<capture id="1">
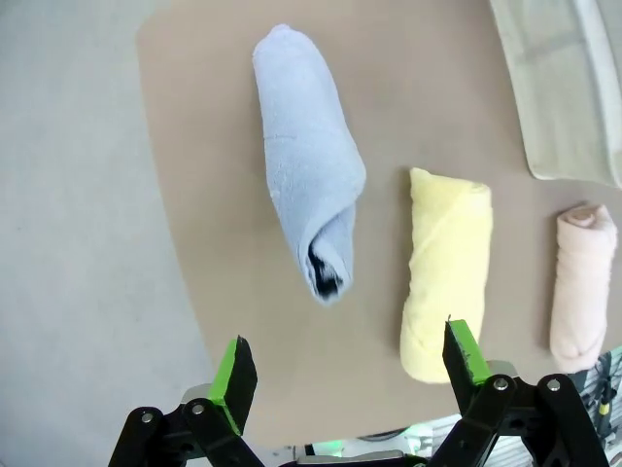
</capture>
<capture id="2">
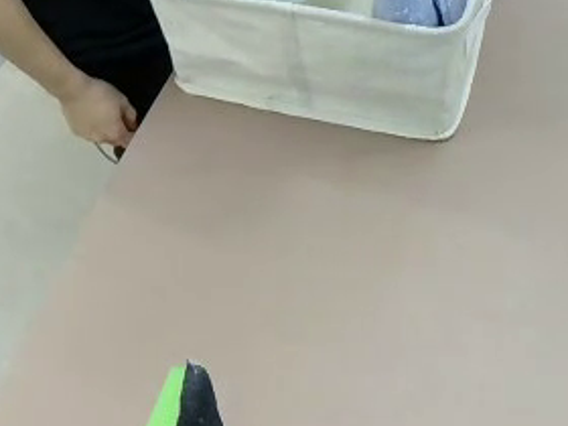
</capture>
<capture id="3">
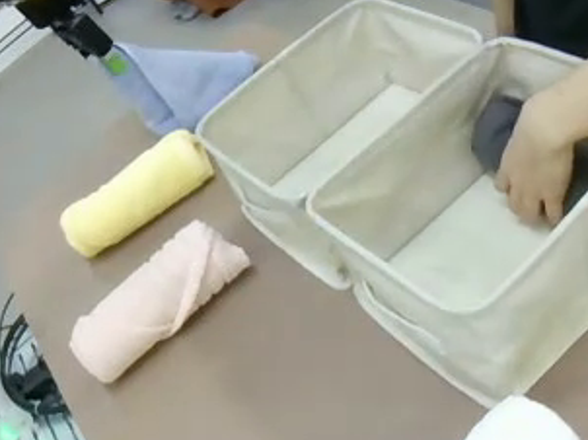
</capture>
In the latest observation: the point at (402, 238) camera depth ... 729 millimeters
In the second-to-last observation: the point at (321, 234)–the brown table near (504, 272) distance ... 156 millimeters
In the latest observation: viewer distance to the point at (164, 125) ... 1040 millimeters
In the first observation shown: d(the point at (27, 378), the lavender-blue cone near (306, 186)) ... 2231 millimeters
